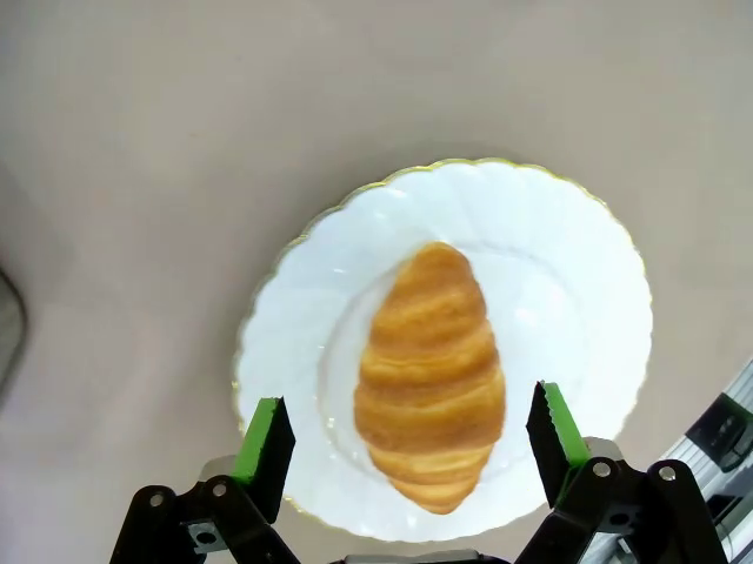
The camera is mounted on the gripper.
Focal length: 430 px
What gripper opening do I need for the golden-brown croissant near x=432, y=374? 6.5 centimetres
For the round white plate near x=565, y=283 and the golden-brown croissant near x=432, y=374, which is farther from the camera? the round white plate
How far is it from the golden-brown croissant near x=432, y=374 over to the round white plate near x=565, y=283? 8.5 centimetres
